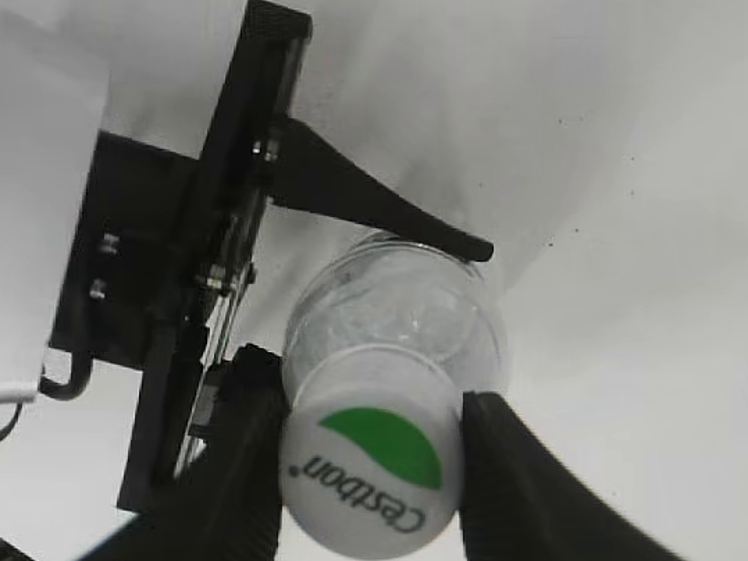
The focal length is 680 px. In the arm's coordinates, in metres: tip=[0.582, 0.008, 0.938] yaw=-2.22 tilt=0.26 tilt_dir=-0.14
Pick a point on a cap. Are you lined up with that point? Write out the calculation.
Cap: at (371, 469)
Where the gripper would land: (373, 445)
Error right in the picture ≈ 0.001 m
Error up in the picture ≈ 0.001 m
Picture right, in the arm's axes = (cos(yaw), sin(yaw)) = (cos(-2.22), sin(-2.22)) = (-0.605, -0.797)
Picture up, in the arm's axes = (-sin(yaw), cos(yaw)) = (0.797, -0.605)
Move = error right × picture right + error up × picture up = 0.001 × (-0.605, -0.797) + 0.001 × (0.797, -0.605) = (0.000, -0.001) m
Target = tip + move = (0.582, 0.008) + (0.000, -0.001) = (0.582, 0.007) m
Length of the move = √(0.000² + (-0.001)²) = 0.001 m
Lined up (within 0.02 m)? 0.001 < 0.02, so yes
